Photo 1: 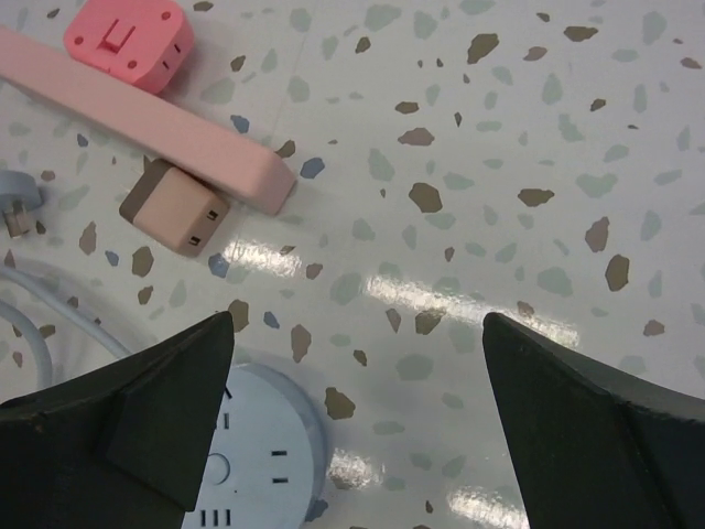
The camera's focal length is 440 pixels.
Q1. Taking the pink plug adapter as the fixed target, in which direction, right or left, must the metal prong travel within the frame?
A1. right

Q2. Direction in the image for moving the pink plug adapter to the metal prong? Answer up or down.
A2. down

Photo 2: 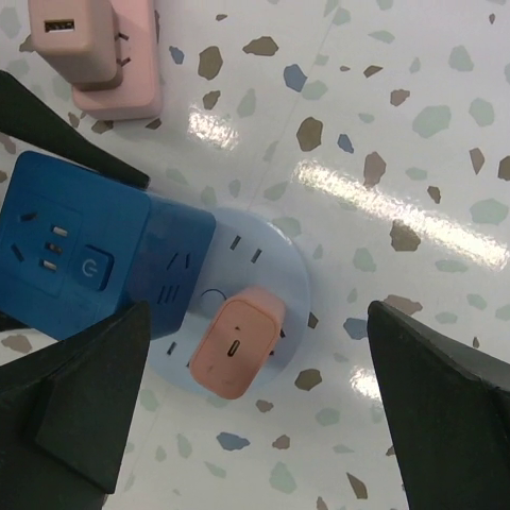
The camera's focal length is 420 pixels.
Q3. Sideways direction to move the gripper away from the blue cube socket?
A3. right

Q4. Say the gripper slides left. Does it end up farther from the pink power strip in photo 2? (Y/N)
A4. N

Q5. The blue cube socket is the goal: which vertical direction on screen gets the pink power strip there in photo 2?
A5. down

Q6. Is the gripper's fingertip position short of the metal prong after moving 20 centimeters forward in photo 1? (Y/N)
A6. N

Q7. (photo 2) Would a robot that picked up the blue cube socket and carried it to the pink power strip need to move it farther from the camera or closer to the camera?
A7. farther

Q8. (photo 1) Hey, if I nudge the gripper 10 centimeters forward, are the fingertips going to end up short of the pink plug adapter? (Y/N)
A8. Y

